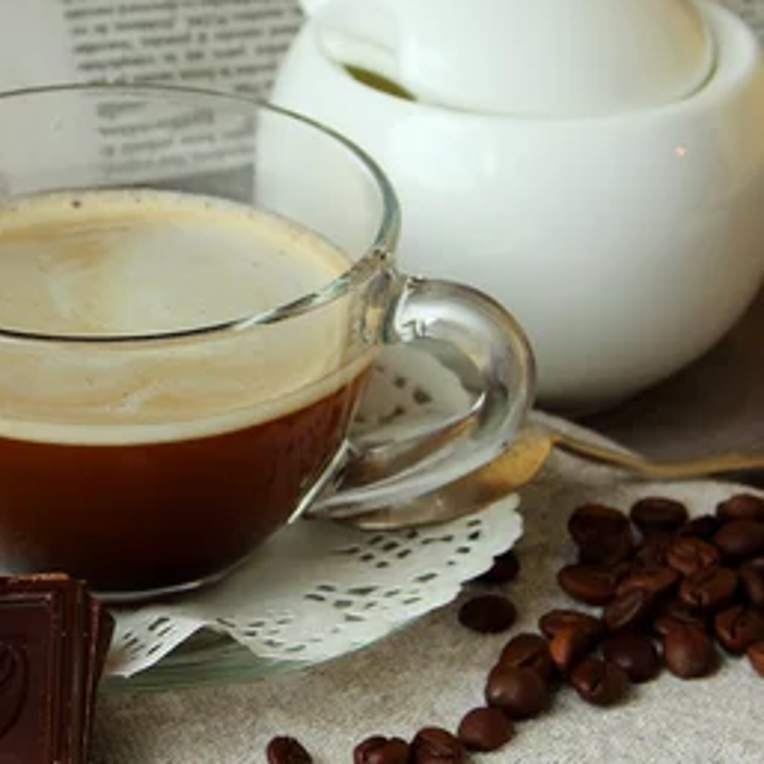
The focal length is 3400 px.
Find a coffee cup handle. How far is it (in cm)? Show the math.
Location: (444, 438)
Endpoints: (346, 521), (494, 301)
Size in pixels = sqrt((494 - 346)**2 + (521 - 301)**2) = 265 px
Physical size ~ 4.4 cm
Depth = focal length * physical size / size in pixels = 3400 * 4.4 / 265 = 56.5 cm
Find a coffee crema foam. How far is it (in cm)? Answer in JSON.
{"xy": [114, 301], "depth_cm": 55.6}
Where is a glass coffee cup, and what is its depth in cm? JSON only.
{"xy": [138, 328], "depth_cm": 54.9}
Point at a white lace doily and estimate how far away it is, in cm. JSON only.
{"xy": [248, 604], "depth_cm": 54.7}
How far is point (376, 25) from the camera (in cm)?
60.9
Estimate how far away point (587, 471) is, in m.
0.598
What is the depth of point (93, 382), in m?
0.519
